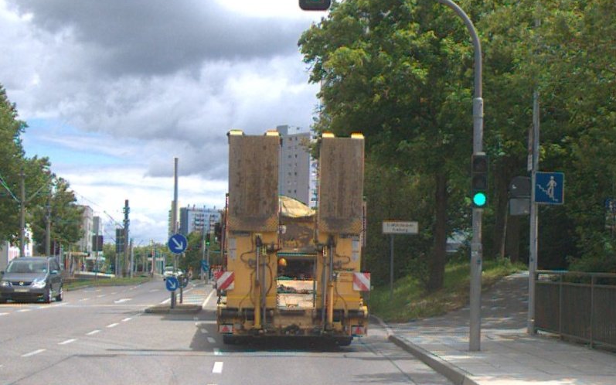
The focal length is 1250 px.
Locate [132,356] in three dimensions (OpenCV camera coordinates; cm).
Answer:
(-274, 243, 1950)

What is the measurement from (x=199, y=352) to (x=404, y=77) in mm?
14185

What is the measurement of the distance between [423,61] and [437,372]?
57.7 ft

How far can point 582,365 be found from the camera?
17062 mm

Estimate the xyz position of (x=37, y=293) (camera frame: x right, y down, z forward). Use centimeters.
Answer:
(-945, 337, 4381)

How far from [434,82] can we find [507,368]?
59.7 feet

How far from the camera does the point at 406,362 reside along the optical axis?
19.0 metres

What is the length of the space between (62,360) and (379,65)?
17.0 metres

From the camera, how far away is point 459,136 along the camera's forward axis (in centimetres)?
3388

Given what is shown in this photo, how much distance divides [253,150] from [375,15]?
14.6m

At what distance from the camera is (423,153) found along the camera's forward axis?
33265 mm

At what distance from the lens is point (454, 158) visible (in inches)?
1325

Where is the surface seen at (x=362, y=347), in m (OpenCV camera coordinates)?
(0.98, 2.64, 22.18)

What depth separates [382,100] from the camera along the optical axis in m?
35.2

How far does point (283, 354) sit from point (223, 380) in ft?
13.0

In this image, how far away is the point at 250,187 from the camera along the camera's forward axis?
66.4ft

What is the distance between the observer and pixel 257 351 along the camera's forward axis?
67.9ft

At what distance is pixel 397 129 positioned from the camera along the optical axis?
3543 centimetres
